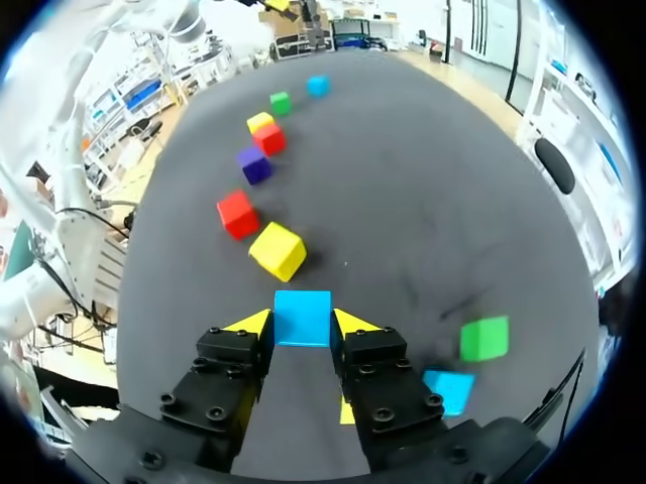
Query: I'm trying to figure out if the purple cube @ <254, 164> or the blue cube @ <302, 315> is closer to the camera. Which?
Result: the blue cube
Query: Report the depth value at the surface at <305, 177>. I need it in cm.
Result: 23.2 cm
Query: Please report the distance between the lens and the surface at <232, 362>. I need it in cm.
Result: 6.5 cm
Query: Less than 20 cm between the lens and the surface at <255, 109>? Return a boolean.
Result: false
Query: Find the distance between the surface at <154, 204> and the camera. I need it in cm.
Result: 26.7 cm
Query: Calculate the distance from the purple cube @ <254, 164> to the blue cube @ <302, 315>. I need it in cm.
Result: 17.5 cm
